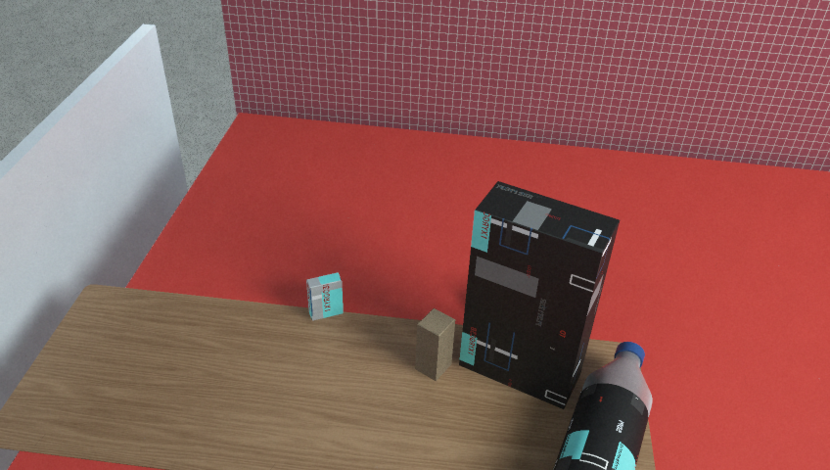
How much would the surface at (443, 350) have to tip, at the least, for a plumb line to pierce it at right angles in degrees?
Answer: 90
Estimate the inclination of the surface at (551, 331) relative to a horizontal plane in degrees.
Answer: 90
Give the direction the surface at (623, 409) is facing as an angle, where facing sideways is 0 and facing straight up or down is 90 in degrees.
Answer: 74
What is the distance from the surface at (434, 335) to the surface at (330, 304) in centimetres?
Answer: 16
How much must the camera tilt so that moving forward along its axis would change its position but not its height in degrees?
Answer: 39
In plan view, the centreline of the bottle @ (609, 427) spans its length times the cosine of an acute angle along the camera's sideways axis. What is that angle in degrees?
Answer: 65
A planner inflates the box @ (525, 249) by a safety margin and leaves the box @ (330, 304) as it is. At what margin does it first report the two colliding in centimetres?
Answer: 15
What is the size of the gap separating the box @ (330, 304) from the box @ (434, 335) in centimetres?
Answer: 12
